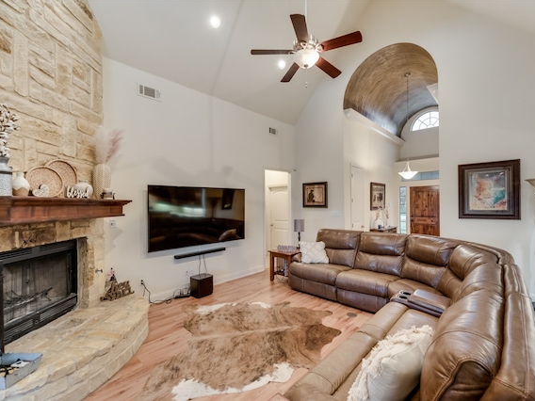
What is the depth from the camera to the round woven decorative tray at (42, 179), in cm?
235.5
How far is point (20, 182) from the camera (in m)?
2.06
